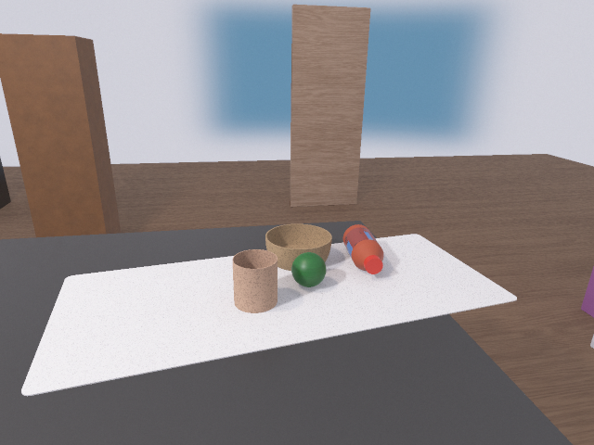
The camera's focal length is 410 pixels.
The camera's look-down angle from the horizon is 21°.
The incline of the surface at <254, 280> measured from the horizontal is 90°.
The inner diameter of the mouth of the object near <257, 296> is 0.064 m.
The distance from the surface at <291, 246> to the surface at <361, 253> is 0.162 m.
